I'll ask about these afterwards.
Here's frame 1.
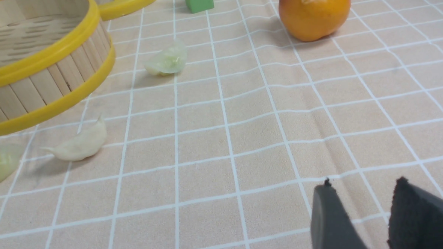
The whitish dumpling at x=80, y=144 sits 30.3 centimeters from the camera.
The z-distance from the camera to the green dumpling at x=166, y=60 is 39.6 centimeters.
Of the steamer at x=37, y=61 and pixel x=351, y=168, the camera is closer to pixel x=351, y=168.
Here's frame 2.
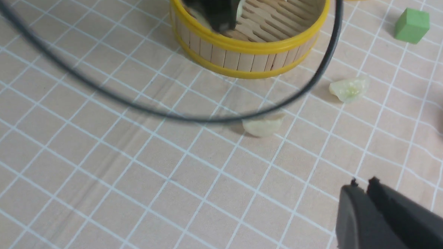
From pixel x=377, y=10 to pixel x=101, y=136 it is 46.9 centimeters.
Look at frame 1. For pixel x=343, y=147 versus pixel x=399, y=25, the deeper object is pixel x=399, y=25.
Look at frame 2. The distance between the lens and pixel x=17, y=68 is 46.2 centimeters.
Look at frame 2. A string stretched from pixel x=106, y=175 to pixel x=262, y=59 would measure 23.9 centimeters.
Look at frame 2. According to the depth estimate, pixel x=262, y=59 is 44.0 centimeters from the camera.
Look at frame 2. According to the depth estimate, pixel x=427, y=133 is 45.1 centimeters from the camera.
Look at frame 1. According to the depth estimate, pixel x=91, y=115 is 35.9 centimeters from the camera.
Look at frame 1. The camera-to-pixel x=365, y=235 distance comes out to 22.4 centimeters.
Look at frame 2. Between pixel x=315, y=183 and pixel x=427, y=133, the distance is 17.7 centimeters.
